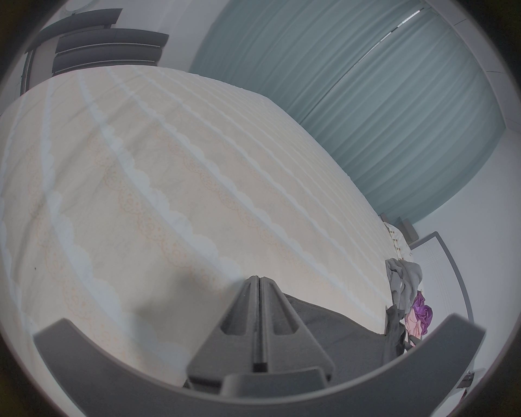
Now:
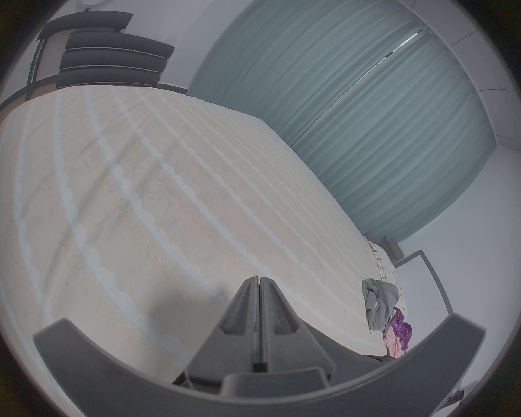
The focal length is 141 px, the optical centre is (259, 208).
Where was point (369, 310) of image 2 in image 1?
[394, 292]
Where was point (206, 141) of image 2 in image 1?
[213, 107]
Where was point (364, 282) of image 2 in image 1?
[387, 262]
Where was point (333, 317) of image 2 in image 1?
[366, 299]
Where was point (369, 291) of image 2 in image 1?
[393, 272]
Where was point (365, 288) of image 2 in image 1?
[389, 268]
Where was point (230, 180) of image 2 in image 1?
[244, 144]
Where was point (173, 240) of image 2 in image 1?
[175, 204]
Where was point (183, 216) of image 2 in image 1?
[188, 176]
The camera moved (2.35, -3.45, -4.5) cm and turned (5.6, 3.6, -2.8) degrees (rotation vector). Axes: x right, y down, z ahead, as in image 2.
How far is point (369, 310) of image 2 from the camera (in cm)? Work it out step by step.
Match in image 1: (394, 292)
Lens distortion: too large to triangulate
Estimated depth ≈ 35.4 cm
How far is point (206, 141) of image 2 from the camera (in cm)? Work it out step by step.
Match in image 1: (213, 107)
Lens distortion: too large to triangulate
Estimated depth ≈ 32.5 cm
